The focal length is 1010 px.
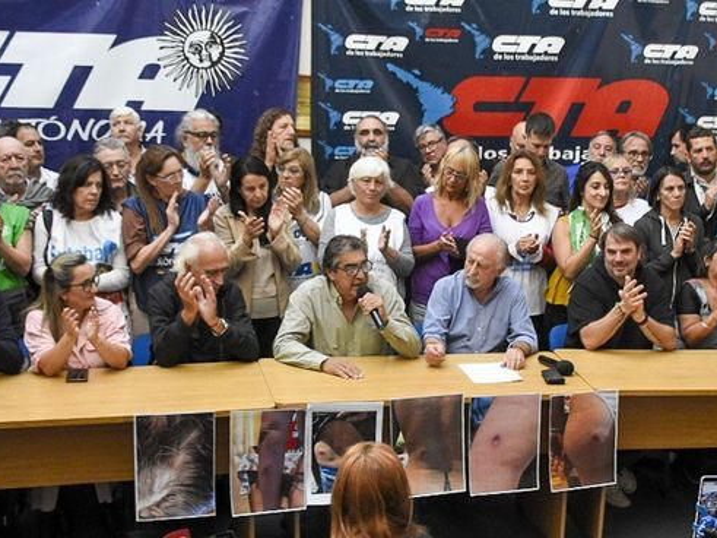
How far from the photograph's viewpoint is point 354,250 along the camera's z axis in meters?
4.09

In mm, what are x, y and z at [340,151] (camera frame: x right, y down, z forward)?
(-115, -775, 6655)

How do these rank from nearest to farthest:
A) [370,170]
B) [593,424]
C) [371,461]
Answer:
[371,461] < [593,424] < [370,170]

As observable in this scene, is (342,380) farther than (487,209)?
No

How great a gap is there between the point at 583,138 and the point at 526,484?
3668mm

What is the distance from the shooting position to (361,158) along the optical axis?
202 inches

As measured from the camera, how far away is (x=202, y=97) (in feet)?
20.9

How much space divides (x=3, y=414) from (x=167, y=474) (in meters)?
0.60

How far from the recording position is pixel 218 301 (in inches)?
164

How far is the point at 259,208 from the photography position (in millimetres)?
4748

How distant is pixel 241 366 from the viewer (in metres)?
4.17

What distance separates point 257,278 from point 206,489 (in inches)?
51.3

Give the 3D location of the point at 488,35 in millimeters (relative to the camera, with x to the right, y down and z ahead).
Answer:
(874, -1566, 6761)

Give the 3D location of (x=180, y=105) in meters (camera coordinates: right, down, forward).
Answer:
(-1.11, -1.02, 6.34)

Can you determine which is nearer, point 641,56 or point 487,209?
point 487,209

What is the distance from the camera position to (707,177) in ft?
18.9

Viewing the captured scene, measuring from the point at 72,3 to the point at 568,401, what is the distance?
3961 mm

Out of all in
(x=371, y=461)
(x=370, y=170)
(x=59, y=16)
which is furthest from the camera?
(x=59, y=16)

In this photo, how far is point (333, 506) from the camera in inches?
94.9

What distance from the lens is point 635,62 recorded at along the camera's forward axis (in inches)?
278

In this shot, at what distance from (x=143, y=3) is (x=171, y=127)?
764 millimetres

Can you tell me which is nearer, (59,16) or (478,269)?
(478,269)

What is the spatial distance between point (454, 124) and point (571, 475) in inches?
133
